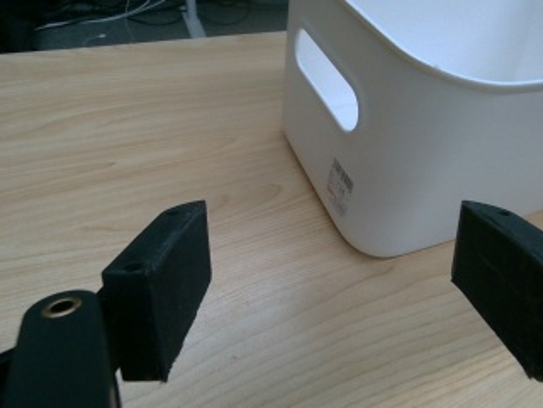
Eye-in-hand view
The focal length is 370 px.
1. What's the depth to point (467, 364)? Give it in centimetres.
~21.4 cm.
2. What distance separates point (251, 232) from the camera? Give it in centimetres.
~26.5 cm.
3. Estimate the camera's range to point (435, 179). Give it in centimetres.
~18.4 cm.
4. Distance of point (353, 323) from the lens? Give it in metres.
~0.227 m.
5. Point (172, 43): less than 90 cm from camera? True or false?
True.
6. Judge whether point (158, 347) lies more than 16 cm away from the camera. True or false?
False.
